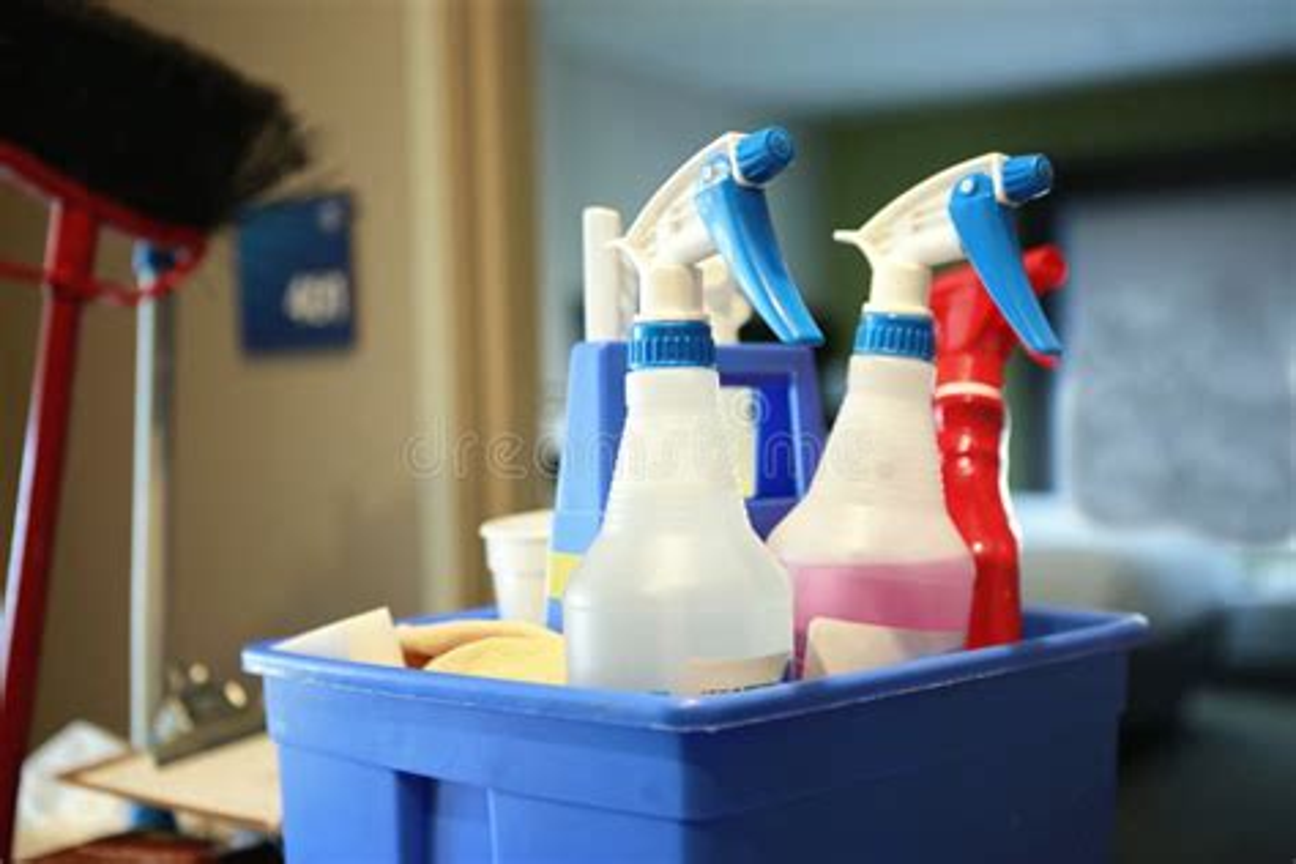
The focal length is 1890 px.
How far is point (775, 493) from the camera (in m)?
0.88
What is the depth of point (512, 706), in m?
0.70
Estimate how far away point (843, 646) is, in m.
0.75
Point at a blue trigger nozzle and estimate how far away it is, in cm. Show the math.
Position in the image: (1004, 247)
Edge pixels: (988, 176), (1032, 351)
Size in pixels = sqrt((1032 - 988)**2 + (351 - 176)**2) = 180 px
Real size ~ 7.2 cm
Depth = focal length * real size / size in pixels = 1890 * 7.2 / 180 = 75.6 cm
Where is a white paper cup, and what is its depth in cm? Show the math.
Position in the image: (518, 564)
Edge pixels: (518, 515), (520, 619)
Size in pixels = sqrt((520 - 518)**2 + (619 - 515)**2) = 104 px
Real size ~ 4.9 cm
Depth = focal length * real size / size in pixels = 1890 * 4.9 / 104 = 89.0 cm
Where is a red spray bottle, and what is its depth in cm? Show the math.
Position in the image: (982, 433)
Edge pixels: (969, 266), (985, 646)
Size in pixels = sqrt((985 - 969)**2 + (646 - 266)**2) = 380 px
Real size ~ 16.7 cm
Depth = focal length * real size / size in pixels = 1890 * 16.7 / 380 = 83.1 cm
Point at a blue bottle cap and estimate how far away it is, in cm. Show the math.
Position in the image: (671, 345)
Edge pixels: (630, 345), (714, 343)
Size in pixels = sqrt((714 - 630)**2 + (345 - 343)**2) = 84 px
Real size ~ 3.3 cm
Depth = focal length * real size / size in pixels = 1890 * 3.3 / 84 = 74.2 cm
